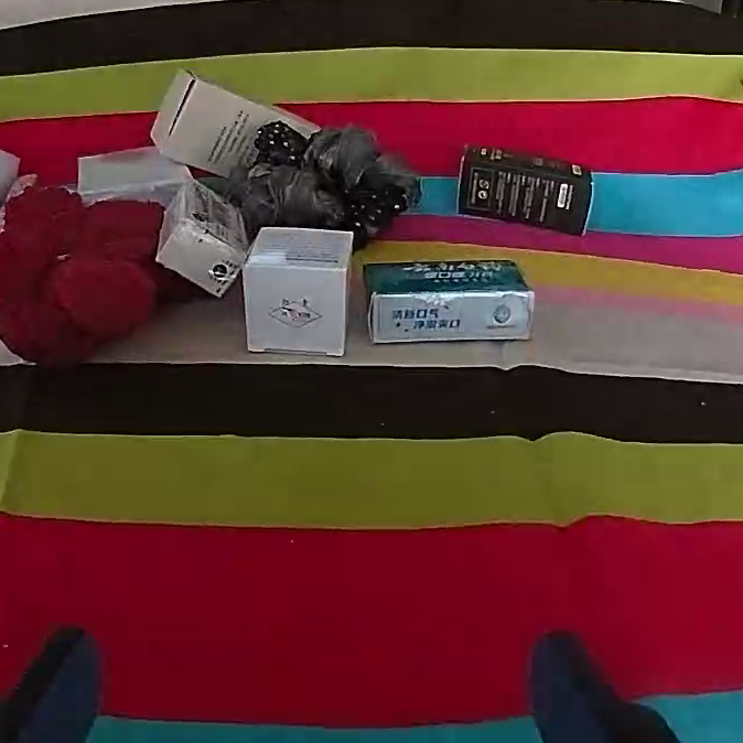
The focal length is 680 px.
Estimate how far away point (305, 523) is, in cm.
21.0
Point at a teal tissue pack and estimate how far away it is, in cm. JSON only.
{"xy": [450, 302], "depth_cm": 27.1}
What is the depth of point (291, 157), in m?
0.342
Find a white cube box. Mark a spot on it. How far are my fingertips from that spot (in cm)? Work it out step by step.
Where the fingertips would meet: at (319, 649), depth ≈ 12.9 cm
White cube box: at (298, 291), depth ≈ 25.9 cm
Forward = object depth - fingertip depth = 25.9 - 12.9 = 13.0 cm
Right of the fingertips ≈ -0.7 cm
Down from the fingertips ≈ -10.3 cm
Straight-line distance = √(forward² + right² + down²) = √(13.0² + (-0.7)² + (-10.3)²) = 16.6 cm
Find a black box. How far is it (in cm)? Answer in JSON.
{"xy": [527, 190], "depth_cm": 38.0}
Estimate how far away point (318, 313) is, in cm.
26.5
